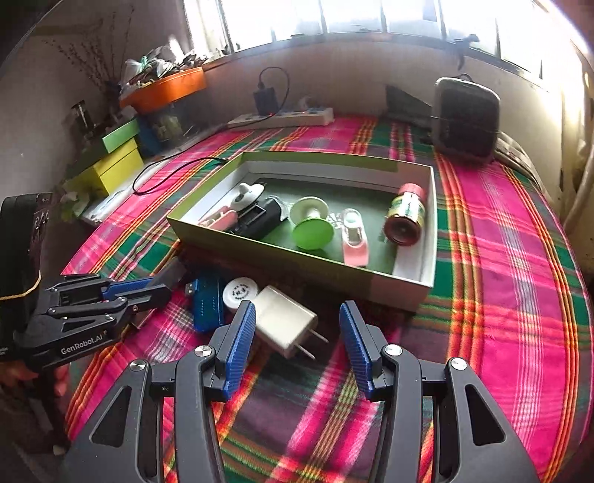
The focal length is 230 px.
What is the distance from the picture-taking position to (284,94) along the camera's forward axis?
19.72 inches

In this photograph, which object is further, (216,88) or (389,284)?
(216,88)

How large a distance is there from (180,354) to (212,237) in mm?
101

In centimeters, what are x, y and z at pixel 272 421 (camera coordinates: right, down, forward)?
(-1.4, 10.2, 10.8)

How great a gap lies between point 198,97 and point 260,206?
596 millimetres

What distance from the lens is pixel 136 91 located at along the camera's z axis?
0.400m

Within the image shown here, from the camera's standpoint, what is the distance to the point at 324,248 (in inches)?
7.59

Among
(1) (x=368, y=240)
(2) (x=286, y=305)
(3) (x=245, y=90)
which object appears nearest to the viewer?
(2) (x=286, y=305)

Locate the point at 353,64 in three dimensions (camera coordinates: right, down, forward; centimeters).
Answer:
(13.3, -42.4, 38.4)

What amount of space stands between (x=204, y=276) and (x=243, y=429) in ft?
0.400

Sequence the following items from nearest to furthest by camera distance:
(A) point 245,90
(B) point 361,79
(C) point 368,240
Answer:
1. (C) point 368,240
2. (B) point 361,79
3. (A) point 245,90

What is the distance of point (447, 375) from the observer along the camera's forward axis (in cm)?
6.1

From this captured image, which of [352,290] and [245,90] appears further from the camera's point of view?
[245,90]

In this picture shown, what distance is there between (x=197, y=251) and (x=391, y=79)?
520 millimetres

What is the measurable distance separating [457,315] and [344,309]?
9.6 cm

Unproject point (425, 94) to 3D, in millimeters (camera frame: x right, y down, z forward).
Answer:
(289, -345, 361)

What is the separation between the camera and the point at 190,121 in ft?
1.825

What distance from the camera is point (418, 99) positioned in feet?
1.136

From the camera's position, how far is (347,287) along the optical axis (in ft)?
0.497

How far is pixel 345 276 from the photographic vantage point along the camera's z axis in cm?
14.3

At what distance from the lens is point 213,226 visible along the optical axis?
0.693 feet

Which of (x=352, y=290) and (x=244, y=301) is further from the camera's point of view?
(x=352, y=290)

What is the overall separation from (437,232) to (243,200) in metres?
0.195
